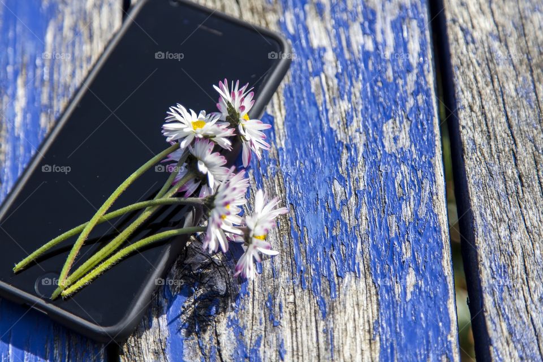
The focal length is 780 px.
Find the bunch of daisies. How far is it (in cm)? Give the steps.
Pixel: (190, 188)
Endpoints: (52, 296), (269, 126)
Apparent span = sqrt((269 - 52)^2 + (296 - 126)^2) = 276 px
True span: about 10.4 cm
Depth = focal length * true span / apparent span = 780 * 10.4 / 276 = 29.4 cm
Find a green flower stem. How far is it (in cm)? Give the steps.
Pixel: (104, 219)
Endpoints: (13, 268), (203, 199)
Apparent span = sqrt((203 - 13)^2 + (268 - 199)^2) = 202 px
True span: about 7.7 cm
Depth = focal length * true span / apparent span = 780 * 7.7 / 202 = 29.7 cm
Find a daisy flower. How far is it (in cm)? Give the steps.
Pixel: (258, 234)
Endpoints: (244, 277), (266, 195)
Apparent span = sqrt((266 - 244)^2 + (277 - 195)^2) = 85 px
True span: about 3.1 cm
Depth = focal length * true span / apparent span = 780 * 3.1 / 85 = 28.4 cm
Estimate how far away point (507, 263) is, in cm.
31.6
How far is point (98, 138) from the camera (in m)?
0.335
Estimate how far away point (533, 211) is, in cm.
32.8
